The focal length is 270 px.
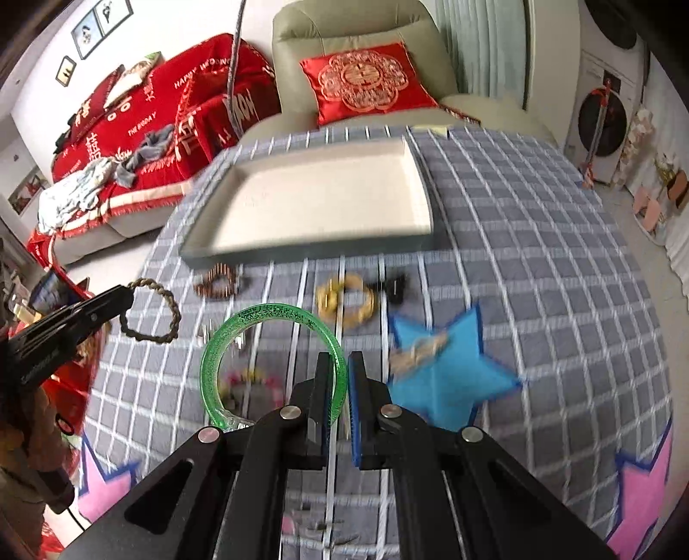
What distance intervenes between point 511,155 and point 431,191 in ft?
0.70

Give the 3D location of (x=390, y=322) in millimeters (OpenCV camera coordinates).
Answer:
(46, 24, 223)

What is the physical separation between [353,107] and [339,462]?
90.5cm

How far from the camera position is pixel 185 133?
712 millimetres

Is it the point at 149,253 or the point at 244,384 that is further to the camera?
the point at 149,253

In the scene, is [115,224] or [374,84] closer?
[374,84]

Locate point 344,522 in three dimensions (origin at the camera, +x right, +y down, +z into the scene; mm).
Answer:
(5, 166, 140)

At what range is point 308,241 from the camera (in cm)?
24.8

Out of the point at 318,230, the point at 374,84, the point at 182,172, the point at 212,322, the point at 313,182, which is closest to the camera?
the point at 212,322

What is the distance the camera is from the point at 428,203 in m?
0.25

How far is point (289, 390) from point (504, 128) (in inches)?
31.79

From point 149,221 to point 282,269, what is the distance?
1.29 metres

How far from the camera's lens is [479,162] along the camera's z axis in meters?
0.33

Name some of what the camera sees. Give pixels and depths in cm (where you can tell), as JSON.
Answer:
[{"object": "blue star", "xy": [454, 377], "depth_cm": 18.8}, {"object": "brown bead bracelet", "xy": [218, 282]}, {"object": "yellow hair tie", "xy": [344, 297]}, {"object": "green glitter bangle", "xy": [262, 314]}, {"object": "pink-yellow bead bracelet", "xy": [249, 379]}, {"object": "black clip", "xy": [396, 286], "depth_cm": 23.3}]

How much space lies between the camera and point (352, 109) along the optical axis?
70.6 centimetres

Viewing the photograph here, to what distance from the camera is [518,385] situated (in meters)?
0.17

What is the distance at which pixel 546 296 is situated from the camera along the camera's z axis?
20.3cm

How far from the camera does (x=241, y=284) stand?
278mm
